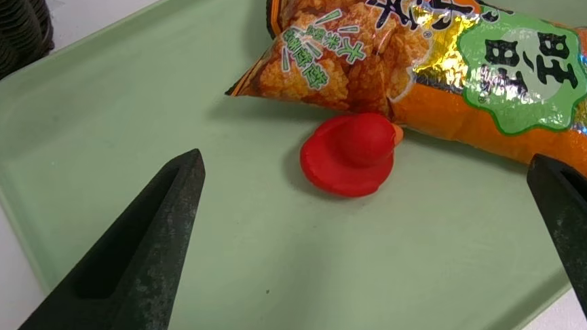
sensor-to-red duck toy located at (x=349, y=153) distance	21.6 cm
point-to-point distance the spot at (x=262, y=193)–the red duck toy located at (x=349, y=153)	5.7 cm
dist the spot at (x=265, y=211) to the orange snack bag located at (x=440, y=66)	11.7 cm
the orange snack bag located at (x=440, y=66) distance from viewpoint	21.1 cm
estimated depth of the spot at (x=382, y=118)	21.3 cm
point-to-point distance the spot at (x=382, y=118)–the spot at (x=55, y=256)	18.4 cm
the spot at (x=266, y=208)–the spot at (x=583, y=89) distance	17.7 cm
